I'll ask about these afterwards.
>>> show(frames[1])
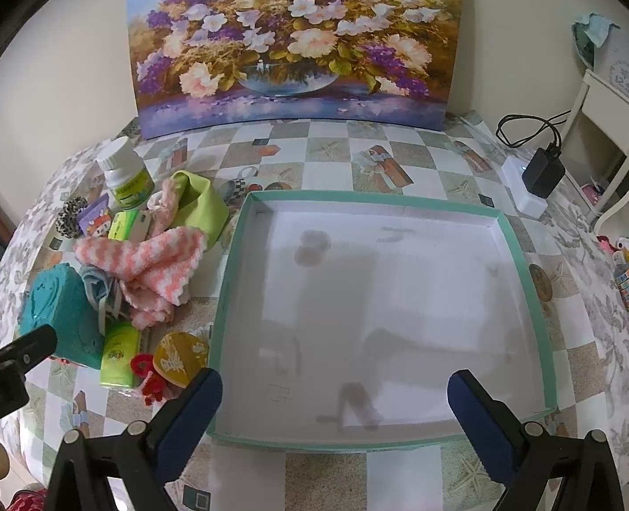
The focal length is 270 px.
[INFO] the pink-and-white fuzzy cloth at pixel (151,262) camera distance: 22 cm
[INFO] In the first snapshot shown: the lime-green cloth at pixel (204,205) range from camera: 29 cm
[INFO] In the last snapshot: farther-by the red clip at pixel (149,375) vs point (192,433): 10 cm
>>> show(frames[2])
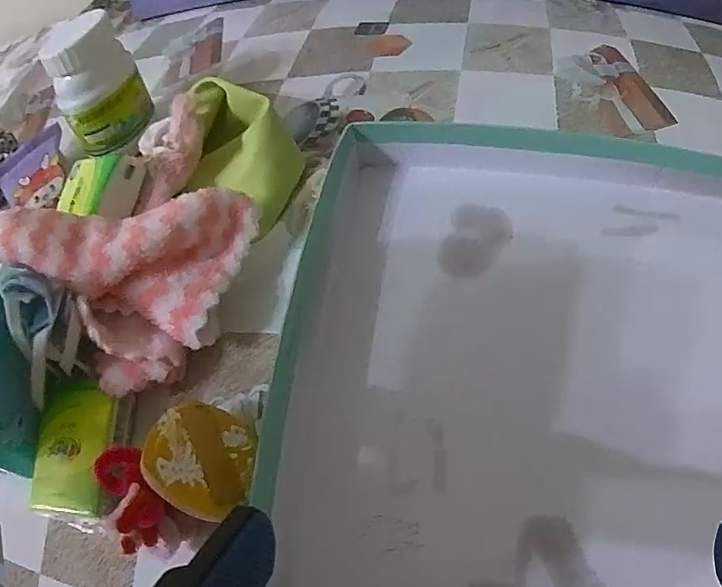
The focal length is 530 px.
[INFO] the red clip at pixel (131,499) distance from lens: 18 cm
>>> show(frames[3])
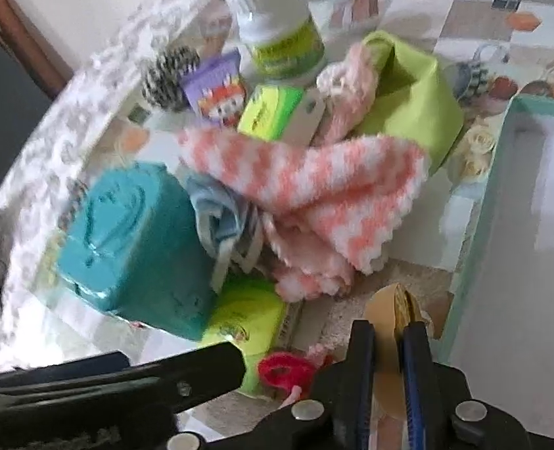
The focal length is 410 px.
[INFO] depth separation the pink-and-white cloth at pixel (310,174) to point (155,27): 37 cm
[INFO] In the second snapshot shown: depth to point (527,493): 19 cm
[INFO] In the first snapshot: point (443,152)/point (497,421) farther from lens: point (443,152)
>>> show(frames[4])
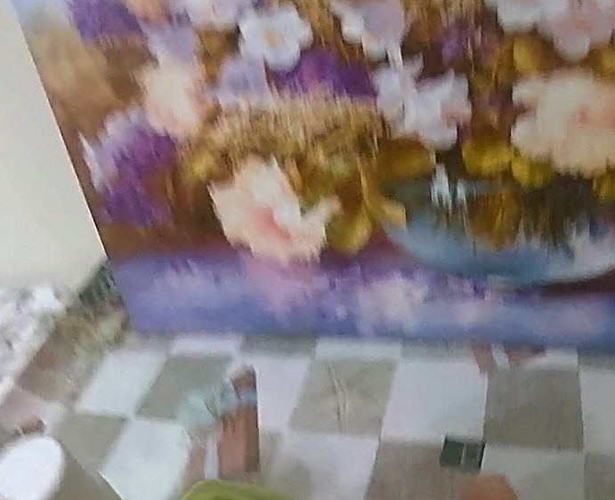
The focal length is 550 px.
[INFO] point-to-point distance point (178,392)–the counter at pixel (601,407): 30 cm
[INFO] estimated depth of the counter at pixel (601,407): 29 cm
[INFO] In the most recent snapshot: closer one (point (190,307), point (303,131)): point (303,131)
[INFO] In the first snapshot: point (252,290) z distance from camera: 25 cm
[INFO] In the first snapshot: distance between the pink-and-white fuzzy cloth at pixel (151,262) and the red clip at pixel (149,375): 10 cm
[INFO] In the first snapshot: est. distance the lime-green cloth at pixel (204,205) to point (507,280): 35 cm
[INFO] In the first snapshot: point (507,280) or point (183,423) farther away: point (507,280)
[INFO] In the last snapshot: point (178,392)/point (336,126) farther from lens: point (178,392)
